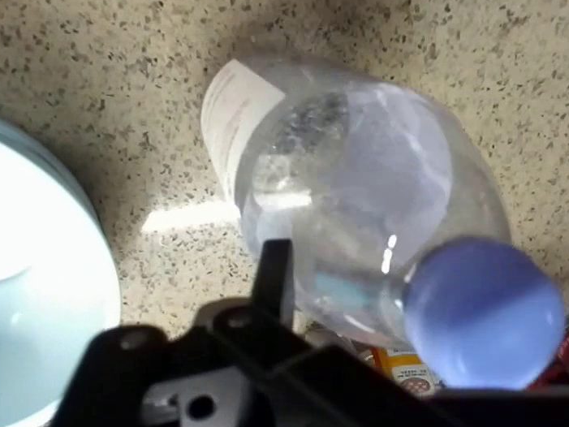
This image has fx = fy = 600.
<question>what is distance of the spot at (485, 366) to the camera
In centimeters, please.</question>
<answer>Depth: 13.4 centimeters.</answer>
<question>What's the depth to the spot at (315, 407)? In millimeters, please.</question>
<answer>Roughly 88 millimeters from the viewpoint.</answer>
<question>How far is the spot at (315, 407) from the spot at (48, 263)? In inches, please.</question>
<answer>Roughly 12.5 inches in a straight line.</answer>
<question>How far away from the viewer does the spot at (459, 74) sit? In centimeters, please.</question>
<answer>Its depth is about 35.3 centimeters.</answer>
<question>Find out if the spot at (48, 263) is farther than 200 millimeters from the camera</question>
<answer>yes</answer>
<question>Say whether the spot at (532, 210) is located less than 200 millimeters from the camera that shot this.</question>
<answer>no</answer>
